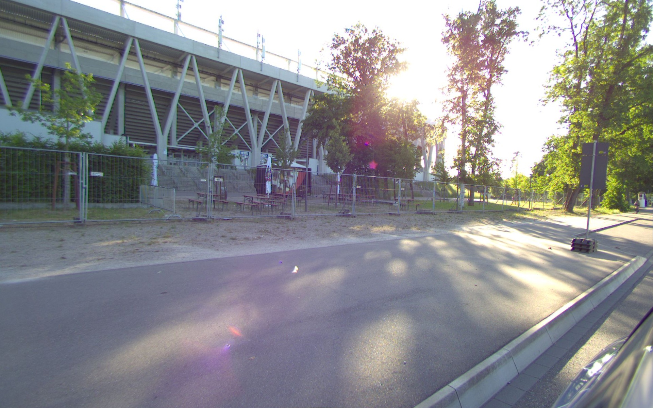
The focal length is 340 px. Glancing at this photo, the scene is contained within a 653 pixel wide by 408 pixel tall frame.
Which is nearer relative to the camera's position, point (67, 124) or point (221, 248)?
point (221, 248)

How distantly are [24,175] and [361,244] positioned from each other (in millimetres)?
13384

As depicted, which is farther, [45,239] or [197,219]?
[197,219]

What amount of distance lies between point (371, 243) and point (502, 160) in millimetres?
26308

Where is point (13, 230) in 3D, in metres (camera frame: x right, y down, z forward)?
(-7.40, 0.69, 8.11)

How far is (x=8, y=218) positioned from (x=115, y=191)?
5036 millimetres

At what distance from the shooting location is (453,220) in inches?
644

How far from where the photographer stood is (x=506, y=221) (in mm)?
17188

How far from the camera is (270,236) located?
8924 millimetres

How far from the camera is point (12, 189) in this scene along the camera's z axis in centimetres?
1289

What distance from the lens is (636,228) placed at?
17.9 meters

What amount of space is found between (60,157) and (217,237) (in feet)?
32.2

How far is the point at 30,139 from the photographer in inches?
554

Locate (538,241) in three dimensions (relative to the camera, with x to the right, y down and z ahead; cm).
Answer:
(673, 125, 1048)

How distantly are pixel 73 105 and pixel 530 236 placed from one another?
17.0 metres

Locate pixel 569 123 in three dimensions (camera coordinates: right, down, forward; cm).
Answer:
(2371, -709, 3236)

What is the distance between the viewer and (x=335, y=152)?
2172cm

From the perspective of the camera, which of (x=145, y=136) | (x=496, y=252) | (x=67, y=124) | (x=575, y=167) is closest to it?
(x=496, y=252)

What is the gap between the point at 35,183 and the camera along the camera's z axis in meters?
13.2

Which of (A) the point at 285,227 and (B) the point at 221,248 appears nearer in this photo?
(B) the point at 221,248

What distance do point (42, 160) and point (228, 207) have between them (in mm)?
7742

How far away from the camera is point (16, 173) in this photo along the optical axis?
12.8 m

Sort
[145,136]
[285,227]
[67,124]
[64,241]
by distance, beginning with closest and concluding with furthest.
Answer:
[64,241]
[285,227]
[67,124]
[145,136]
